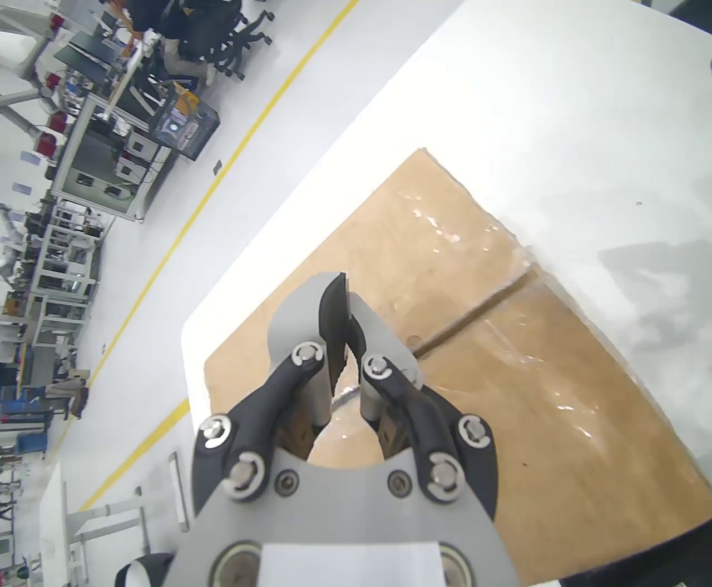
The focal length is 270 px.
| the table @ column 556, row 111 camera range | 0.283 m |
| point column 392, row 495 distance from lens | 0.060 m |
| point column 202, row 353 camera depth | 0.626 m |
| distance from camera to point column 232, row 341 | 0.284 m |
